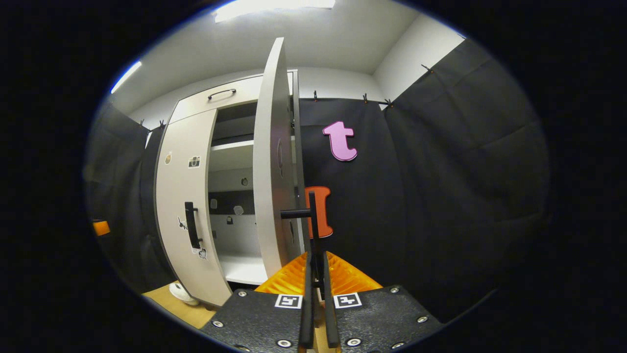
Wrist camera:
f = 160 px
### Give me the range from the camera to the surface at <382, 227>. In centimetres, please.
33.3 centimetres

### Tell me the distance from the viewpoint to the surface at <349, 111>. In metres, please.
0.400 metres

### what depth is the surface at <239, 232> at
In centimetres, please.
23.4 centimetres

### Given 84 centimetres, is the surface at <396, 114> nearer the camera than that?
yep

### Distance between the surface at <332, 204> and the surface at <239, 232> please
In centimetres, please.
20.3 centimetres

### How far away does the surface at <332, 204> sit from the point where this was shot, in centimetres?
34.0 centimetres

